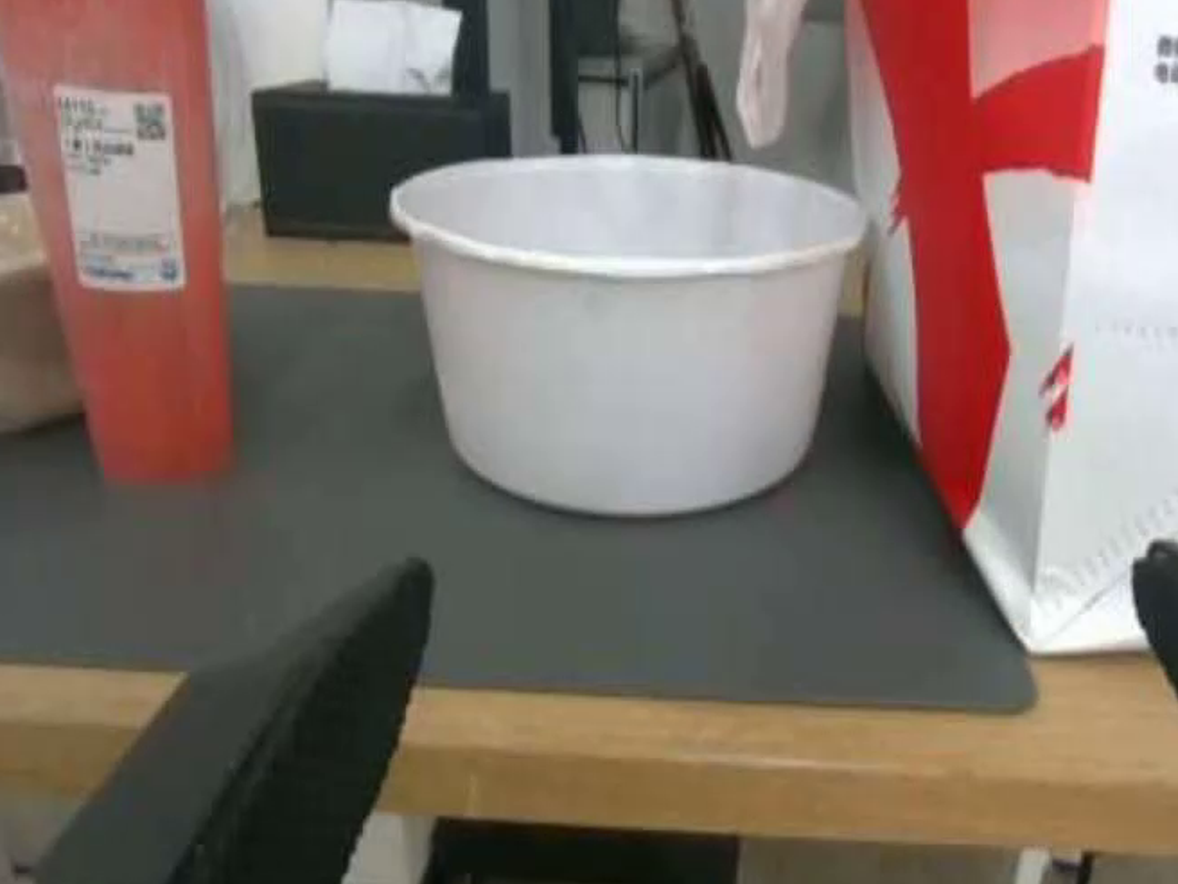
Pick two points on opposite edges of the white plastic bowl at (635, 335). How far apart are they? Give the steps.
Actual size ≈ 18.6 cm
Endpoints: (428, 335), (834, 335)
Size in pixels = 834 − 428 = 406 px
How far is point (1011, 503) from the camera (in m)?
0.328
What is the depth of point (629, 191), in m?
0.549
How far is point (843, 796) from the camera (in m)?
0.276
